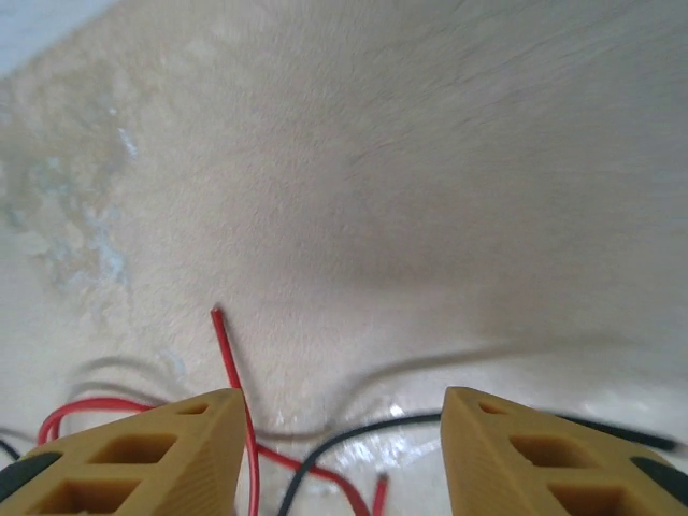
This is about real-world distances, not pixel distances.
Distance (the spot at pixel (332, 191), the spot at pixel (145, 264)): 76 millimeters
farther-by the spot at pixel (232, 368) vs the spot at pixel (662, 297): 46 millimeters
the spot at pixel (677, 151) depth: 87 millimeters
true distance the spot at pixel (232, 368) to the spot at pixel (83, 175): 88 millimeters
